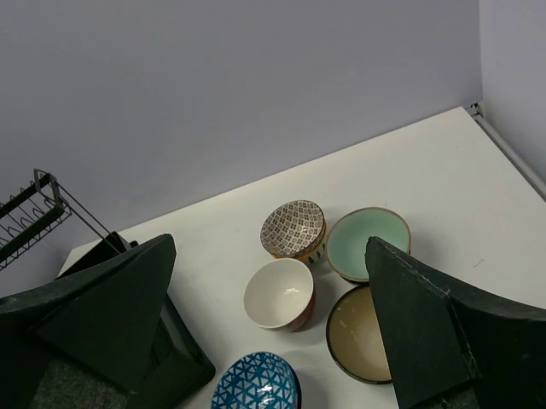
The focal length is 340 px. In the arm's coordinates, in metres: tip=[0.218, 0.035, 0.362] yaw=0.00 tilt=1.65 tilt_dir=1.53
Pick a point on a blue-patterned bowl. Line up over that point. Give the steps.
Blue-patterned bowl: at (260, 381)
Going straight down, the gripper lands: below the picture
Gap right in the picture ≈ -0.180 m
Gap up in the picture ≈ 0.059 m
Picture right, in the arm's axes = (cos(yaw), sin(yaw)) = (cos(0.00), sin(0.00)) = (1.000, 0.000)
Picture up, in the arm's axes = (-sin(yaw), cos(yaw)) = (0.000, 1.000)
Move = gap right × picture right + gap up × picture up = -0.180 × (1.000, 0.000) + 0.059 × (0.000, 1.000) = (-0.180, 0.059) m
Target = tip + move = (0.218, 0.035) + (-0.180, 0.059) = (0.038, 0.094) m
Distance to move = √((-0.180)² + 0.059²) = 0.189 m
Lined up before moving (within 0.02 m)? 0.189 ≥ 0.02, so no
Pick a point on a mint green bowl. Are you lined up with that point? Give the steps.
Mint green bowl: at (355, 227)
Going straight down, the gripper lands: below the picture
Gap right in the picture ≈ -0.008 m
Gap up in the picture ≈ 0.245 m
Picture right, in the arm's axes = (cos(yaw), sin(yaw)) = (cos(0.00), sin(0.00)) = (1.000, 0.000)
Picture up, in the arm's axes = (-sin(yaw), cos(yaw)) = (0.000, 1.000)
Move = gap right × picture right + gap up × picture up = -0.008 × (1.000, 0.000) + 0.245 × (0.000, 1.000) = (-0.008, 0.245) m
Target = tip + move = (0.218, 0.035) + (-0.008, 0.245) = (0.210, 0.280) m
Distance to move = √((-0.008)² + 0.245²) = 0.245 m
Lined up (within 0.02 m)? 0.245 ≥ 0.02, so no
